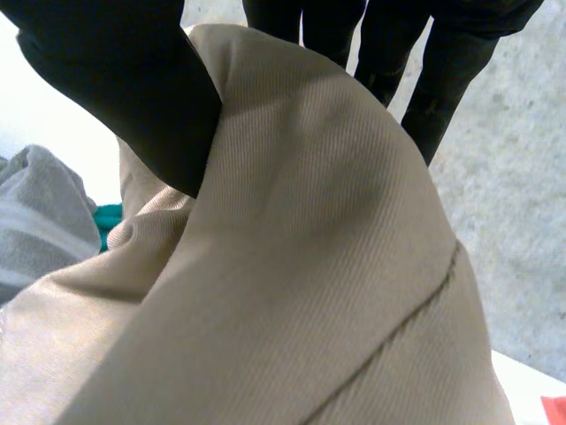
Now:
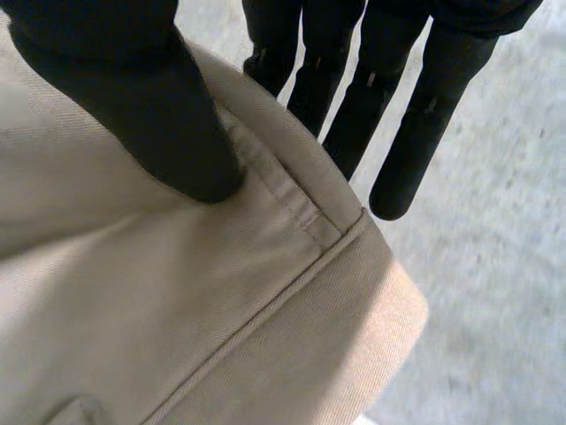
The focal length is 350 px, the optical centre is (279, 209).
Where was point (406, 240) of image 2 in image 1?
[499, 207]
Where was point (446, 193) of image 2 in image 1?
[528, 162]
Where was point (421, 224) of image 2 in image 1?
[510, 192]
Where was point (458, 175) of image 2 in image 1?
[537, 145]
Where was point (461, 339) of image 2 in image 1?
[565, 277]
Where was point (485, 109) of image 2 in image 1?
[555, 80]
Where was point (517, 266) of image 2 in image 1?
out of view
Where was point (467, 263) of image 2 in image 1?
[559, 216]
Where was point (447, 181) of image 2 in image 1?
[528, 151]
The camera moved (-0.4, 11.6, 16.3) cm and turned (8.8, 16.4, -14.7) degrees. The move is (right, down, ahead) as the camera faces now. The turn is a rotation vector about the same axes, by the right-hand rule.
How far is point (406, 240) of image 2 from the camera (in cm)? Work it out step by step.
Match in image 1: (499, 207)
Lens distortion: small
Corrected for the turn = (499, 207) rotated by (-8.8, -16.4, 14.7) degrees = (369, 296)
Parallax in y = 296 - 240 = 56 px
Pixels from centre = 296 - 209 = 87 px
Depth = (focal length * move down - pixels from centre * move ahead) / parallax = (350 * 11.6 - 87 * 16.3) / 56 = (4060 - 1418.1) / 56 = 2641.9 / 56 = 47.2 cm
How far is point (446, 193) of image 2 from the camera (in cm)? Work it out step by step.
Match in image 1: (528, 162)
Lens distortion: small
Corrected for the turn = (528, 162) rotated by (-8.8, -16.4, 14.7) degrees = (398, 263)
Parallax in y = 263 - 193 = 70 px
Pixels from centre = 263 - 209 = 54 px
Depth = (focal length * move down - pixels from centre * move ahead) / parallax = (350 * 11.6 - 54 * 16.3) / 70 = (4060 - 880.2) / 70 = 3179.8 / 70 = 45.4 cm
